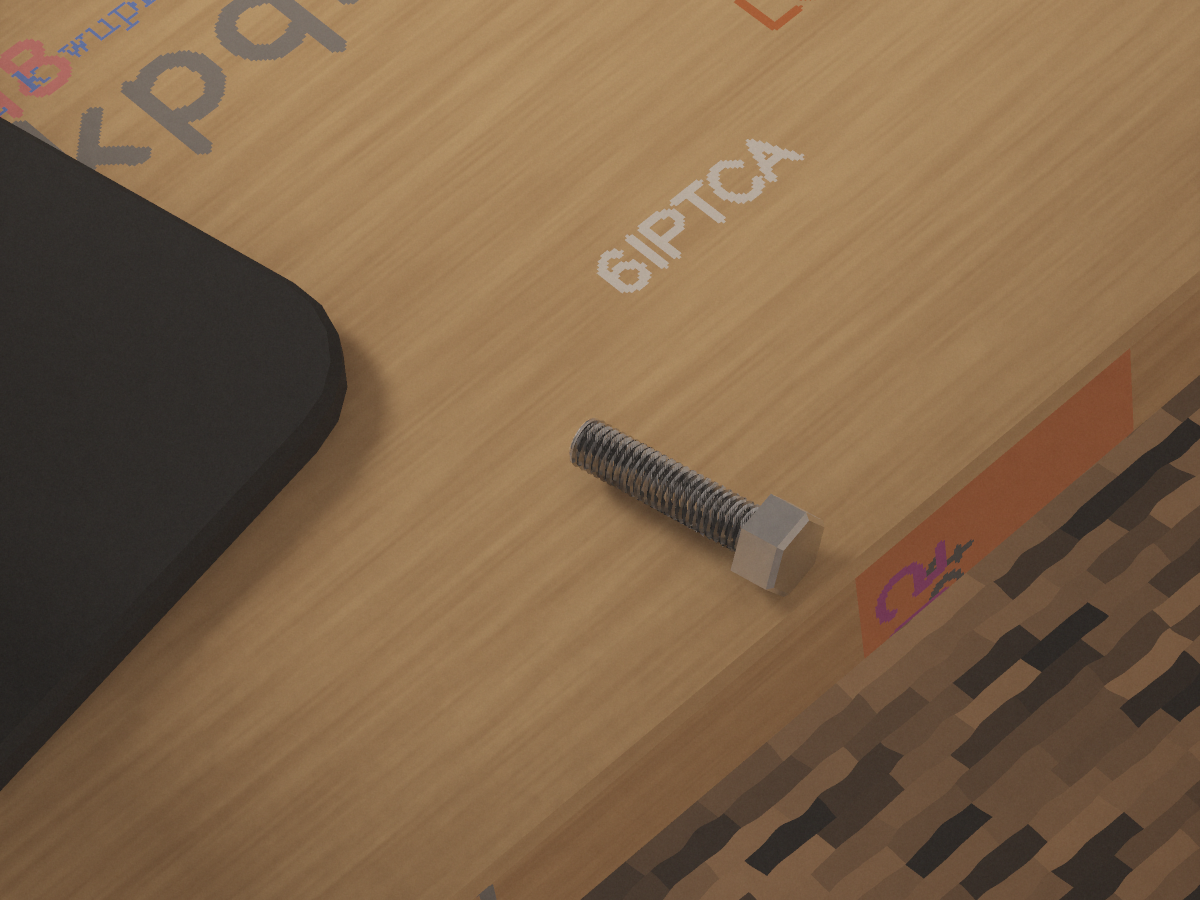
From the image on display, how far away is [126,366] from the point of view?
100.5 centimetres

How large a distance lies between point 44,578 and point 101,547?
0.039ft

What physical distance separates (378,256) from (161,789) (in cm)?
12.4

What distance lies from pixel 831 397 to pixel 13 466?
15.2 cm

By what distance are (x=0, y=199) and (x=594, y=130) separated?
115 millimetres

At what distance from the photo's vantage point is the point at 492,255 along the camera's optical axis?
1024 millimetres

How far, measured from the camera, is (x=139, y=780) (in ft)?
3.155

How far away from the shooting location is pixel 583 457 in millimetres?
983

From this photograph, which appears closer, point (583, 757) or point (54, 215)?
point (583, 757)

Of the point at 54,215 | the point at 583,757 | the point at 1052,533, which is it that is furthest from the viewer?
the point at 1052,533

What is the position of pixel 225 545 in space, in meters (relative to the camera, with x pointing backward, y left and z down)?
(-0.987, 0.069, 0.018)

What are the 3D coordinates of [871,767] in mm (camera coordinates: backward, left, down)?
(-2039, -103, 120)

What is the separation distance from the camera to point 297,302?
101.0cm

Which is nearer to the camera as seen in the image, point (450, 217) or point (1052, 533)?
point (450, 217)

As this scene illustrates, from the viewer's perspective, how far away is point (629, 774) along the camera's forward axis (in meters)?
0.956

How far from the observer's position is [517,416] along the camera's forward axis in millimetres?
1001

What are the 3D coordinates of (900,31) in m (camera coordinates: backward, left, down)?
(-1.047, -0.058, -0.081)

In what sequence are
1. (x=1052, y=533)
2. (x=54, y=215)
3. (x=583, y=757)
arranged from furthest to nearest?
1. (x=1052, y=533)
2. (x=54, y=215)
3. (x=583, y=757)

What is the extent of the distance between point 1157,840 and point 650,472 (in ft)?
3.476

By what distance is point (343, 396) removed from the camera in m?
1.004

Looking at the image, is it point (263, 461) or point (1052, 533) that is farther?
point (1052, 533)

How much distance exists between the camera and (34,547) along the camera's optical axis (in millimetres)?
982

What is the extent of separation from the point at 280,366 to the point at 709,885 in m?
1.035
